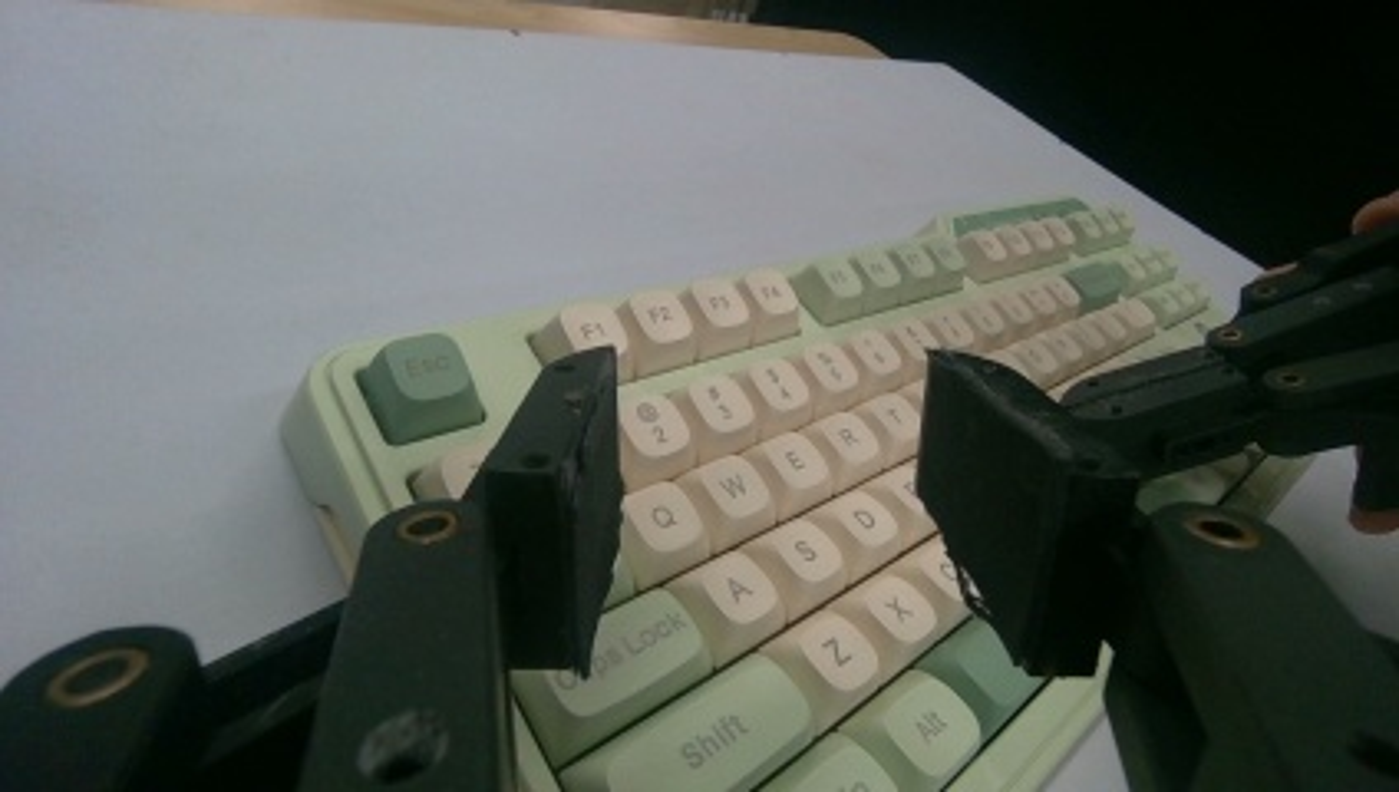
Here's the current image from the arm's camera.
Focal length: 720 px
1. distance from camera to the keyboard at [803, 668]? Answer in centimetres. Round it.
13 centimetres
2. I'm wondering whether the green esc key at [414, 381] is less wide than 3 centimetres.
yes
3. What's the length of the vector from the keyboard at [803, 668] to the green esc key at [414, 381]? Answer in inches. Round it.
3 inches
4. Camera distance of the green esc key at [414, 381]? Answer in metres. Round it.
0.13 metres
